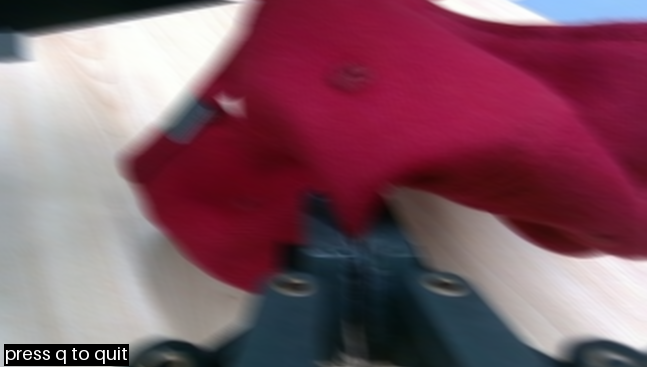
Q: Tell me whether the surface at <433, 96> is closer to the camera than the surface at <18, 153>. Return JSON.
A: {"result": true}
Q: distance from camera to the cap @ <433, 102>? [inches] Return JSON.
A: {"result_in": 3.3}
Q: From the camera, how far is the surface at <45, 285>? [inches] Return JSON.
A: {"result_in": 7.2}
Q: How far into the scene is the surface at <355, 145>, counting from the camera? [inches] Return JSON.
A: {"result_in": 3.3}
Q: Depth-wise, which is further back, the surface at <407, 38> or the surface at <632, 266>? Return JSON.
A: {"result": "surface at <632, 266>"}
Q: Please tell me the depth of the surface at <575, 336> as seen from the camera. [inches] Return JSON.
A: {"result_in": 7.8}
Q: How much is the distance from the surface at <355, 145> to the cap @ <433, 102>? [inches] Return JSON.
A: {"result_in": 0.7}
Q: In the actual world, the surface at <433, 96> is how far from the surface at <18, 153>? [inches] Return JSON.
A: {"result_in": 10.3}
